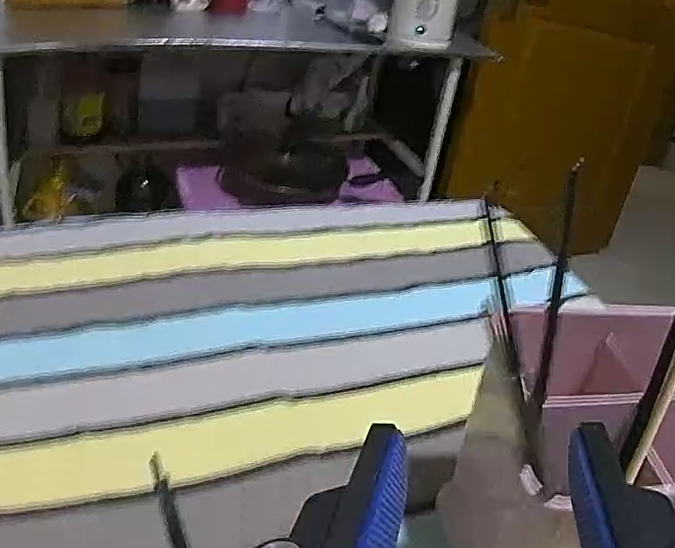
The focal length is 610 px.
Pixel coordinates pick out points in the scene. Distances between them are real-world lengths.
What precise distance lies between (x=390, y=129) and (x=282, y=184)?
0.458 metres

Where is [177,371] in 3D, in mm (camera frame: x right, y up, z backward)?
(-114, -66, -410)

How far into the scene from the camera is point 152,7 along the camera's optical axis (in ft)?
4.313

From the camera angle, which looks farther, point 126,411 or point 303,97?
point 303,97

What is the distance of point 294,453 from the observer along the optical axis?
0.362 m

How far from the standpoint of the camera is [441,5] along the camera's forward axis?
121.5 cm

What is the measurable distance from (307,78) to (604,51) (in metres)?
0.870

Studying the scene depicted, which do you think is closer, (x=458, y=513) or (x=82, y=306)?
(x=458, y=513)

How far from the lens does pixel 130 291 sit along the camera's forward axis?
475 millimetres

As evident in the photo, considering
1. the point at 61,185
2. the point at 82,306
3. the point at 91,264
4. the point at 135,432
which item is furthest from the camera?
the point at 61,185

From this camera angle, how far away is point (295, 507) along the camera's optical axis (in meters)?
0.329

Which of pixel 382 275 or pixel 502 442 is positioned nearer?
pixel 502 442

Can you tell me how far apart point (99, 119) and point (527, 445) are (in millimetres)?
1412

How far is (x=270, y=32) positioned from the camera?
3.972 ft

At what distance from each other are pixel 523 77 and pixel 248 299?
1305 mm

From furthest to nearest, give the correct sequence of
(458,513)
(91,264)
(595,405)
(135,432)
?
(91,264) → (135,432) → (458,513) → (595,405)

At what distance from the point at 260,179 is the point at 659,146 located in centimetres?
262.1

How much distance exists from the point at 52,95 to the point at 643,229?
7.571ft

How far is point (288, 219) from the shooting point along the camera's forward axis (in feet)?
1.965

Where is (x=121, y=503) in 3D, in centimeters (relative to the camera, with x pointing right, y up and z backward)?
(-13.0, -12.7, -31.6)

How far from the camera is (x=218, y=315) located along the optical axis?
46.4cm

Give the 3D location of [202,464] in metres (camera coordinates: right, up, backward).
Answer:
(-0.085, -0.112, -0.347)

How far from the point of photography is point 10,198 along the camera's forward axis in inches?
44.61
